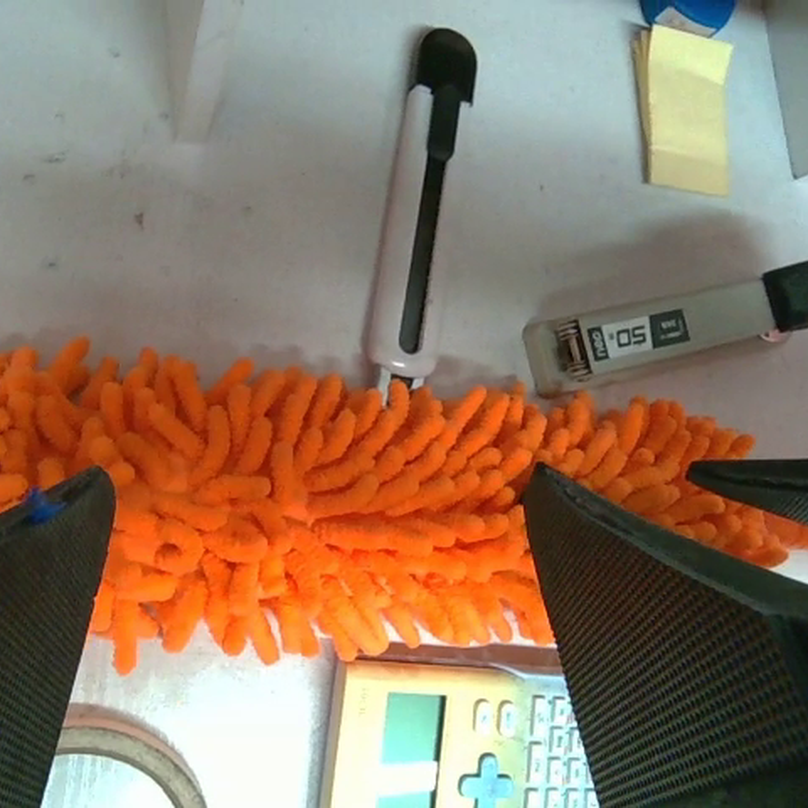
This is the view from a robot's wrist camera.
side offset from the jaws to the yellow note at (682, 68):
Right by 0.176 metres
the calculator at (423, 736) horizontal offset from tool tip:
Right by 0.036 metres
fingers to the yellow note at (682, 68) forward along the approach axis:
0.246 metres
